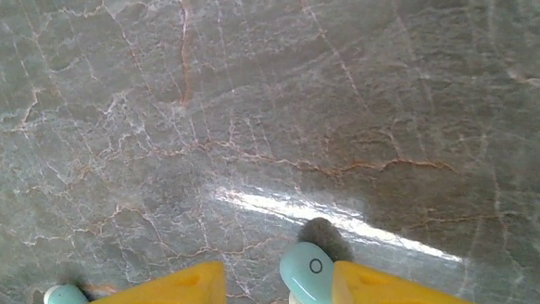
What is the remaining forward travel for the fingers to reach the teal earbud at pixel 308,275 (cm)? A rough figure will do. Something like 1 centimeter.
